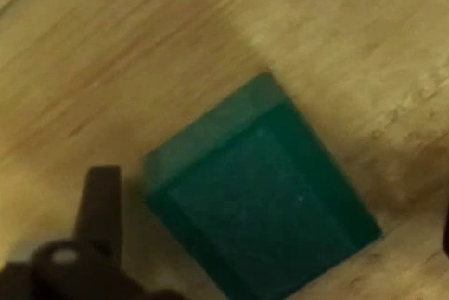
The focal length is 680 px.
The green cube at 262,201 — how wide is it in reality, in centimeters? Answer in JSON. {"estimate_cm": 3.8}
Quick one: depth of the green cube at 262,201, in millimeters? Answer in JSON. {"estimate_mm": 148}
